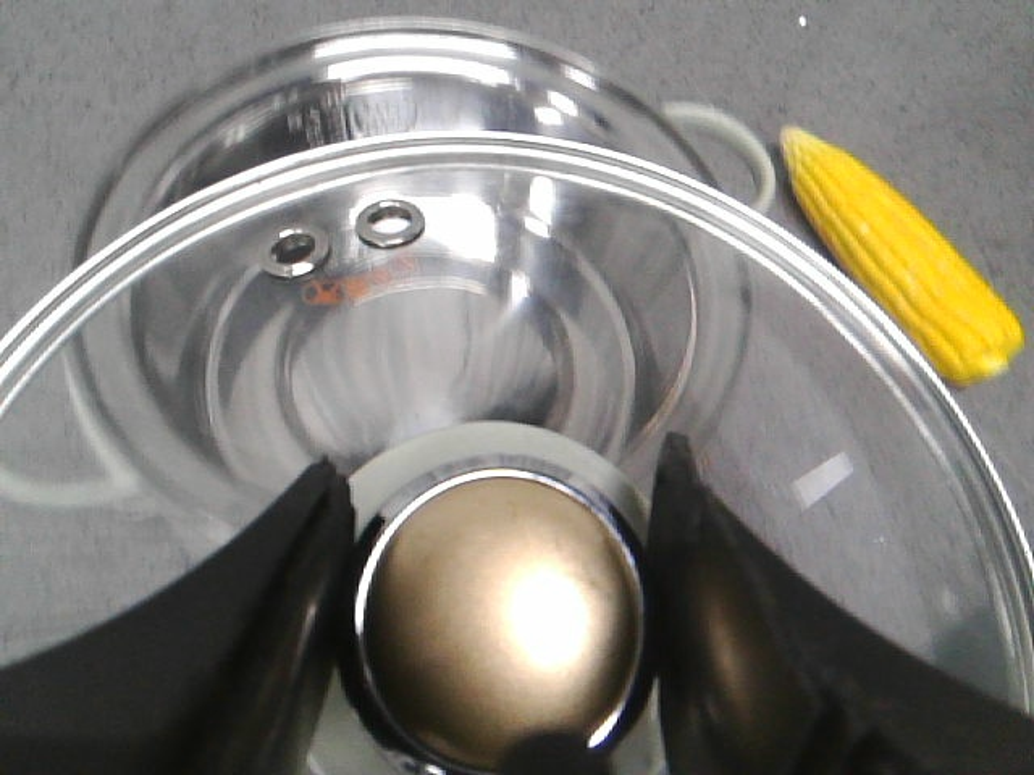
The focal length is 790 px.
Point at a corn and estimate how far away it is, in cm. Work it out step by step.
Location: (884, 242)
Edge pixels: (782, 131), (1002, 370)
Apparent size = √((1002 − 782)² + (370 − 131)²) = 325 px
True size ≈ 18.4 cm
Distance = focal length × true size ÷ apparent size = 790 × 18.4 ÷ 325 = 44.7 cm
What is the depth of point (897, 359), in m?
0.174
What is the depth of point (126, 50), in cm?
50.1
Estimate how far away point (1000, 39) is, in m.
0.581
